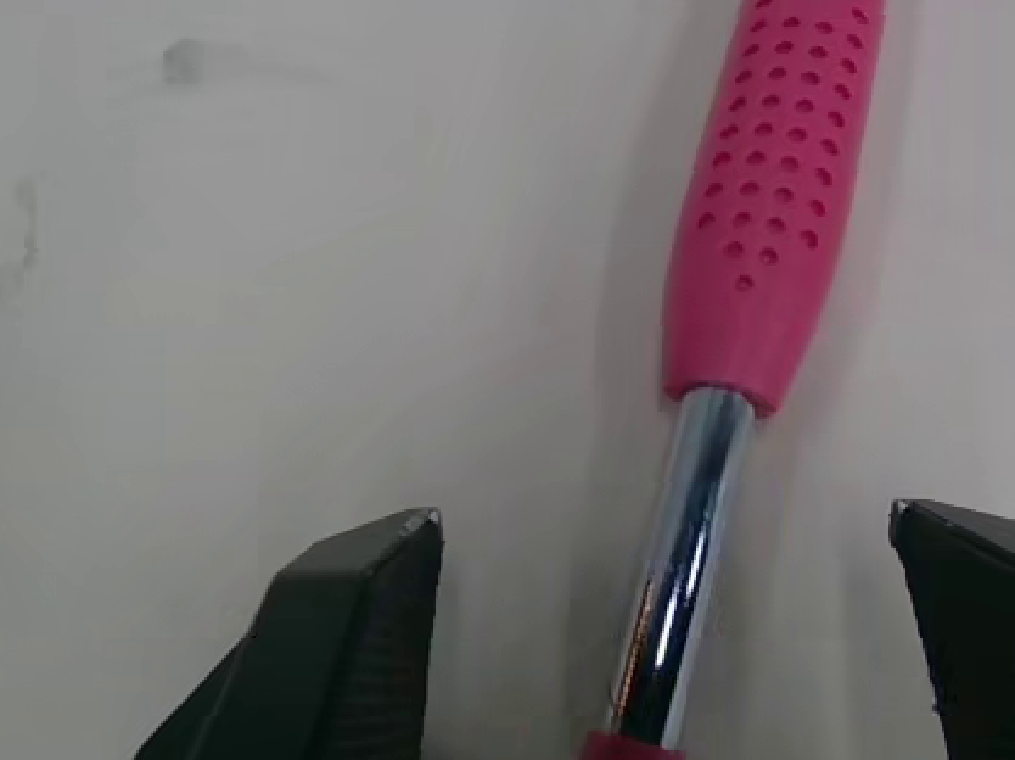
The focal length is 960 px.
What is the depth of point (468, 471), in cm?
12.0
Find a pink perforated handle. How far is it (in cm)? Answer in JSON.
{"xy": [755, 254], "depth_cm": 11.7}
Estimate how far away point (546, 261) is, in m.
0.130
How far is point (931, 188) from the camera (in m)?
0.132
